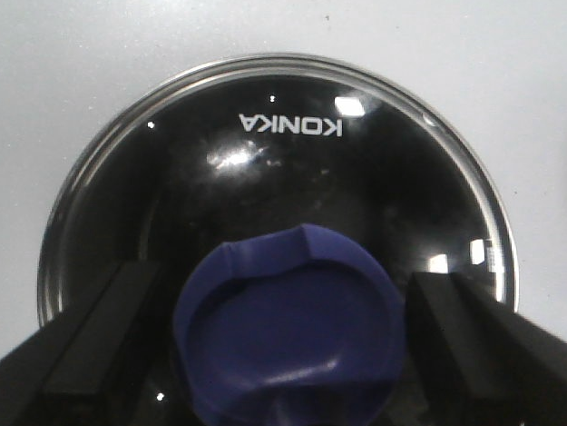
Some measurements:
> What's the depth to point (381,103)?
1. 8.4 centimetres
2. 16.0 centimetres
2
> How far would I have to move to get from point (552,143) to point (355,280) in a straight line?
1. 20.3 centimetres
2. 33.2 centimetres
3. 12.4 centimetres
1
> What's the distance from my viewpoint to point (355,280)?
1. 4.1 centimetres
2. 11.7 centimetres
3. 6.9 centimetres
2
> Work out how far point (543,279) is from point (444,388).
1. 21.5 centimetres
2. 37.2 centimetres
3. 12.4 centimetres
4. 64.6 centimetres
1
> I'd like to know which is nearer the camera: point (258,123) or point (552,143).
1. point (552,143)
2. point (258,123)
2
